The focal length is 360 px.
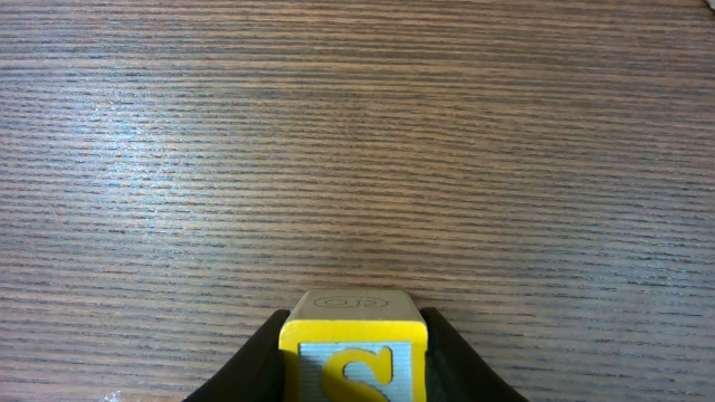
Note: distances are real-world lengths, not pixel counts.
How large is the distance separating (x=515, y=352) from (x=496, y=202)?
0.043 meters

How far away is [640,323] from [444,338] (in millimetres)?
69

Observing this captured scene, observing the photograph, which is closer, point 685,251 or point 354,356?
point 354,356

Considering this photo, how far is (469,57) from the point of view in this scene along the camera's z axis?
10.8 cm

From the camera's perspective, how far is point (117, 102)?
10.8 centimetres

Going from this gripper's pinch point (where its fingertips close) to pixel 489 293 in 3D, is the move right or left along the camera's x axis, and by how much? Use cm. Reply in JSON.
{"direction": "right", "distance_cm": 3.8}

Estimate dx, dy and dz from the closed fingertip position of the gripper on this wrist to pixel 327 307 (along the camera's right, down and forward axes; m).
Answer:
(-0.006, -0.009, -0.010)

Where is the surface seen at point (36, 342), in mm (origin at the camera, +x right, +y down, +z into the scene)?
(-94, 41, 104)

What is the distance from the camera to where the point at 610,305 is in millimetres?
103

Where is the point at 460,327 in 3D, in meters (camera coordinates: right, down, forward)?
(0.029, 0.036, 0.103)

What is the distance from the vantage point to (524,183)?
105 mm

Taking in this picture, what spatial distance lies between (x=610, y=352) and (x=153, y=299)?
132 millimetres

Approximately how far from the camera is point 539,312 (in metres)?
0.103

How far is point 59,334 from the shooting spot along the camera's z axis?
0.343 feet

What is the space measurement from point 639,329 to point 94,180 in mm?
165

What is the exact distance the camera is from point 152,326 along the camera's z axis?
0.342 ft

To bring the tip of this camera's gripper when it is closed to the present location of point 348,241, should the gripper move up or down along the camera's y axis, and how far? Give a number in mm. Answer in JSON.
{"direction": "up", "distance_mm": 22}

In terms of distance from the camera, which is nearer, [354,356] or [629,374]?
[354,356]

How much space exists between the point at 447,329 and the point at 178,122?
0.094 metres

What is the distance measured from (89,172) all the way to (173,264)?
3.8 cm

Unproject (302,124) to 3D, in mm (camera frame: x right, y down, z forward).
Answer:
(-17, -23, 107)

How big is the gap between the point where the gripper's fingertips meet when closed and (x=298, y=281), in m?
0.022

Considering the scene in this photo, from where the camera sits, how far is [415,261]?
4.10 inches

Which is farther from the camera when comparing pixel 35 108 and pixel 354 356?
pixel 35 108

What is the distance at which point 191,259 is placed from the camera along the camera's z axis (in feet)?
0.345
